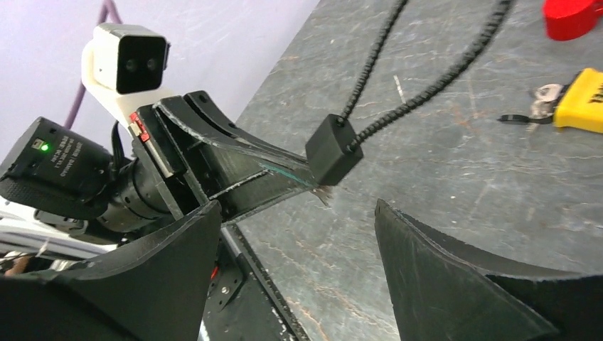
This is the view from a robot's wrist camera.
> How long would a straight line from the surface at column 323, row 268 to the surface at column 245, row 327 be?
~0.142 m
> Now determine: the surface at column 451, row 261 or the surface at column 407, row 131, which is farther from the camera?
the surface at column 407, row 131
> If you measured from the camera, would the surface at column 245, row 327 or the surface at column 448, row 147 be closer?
the surface at column 448, row 147
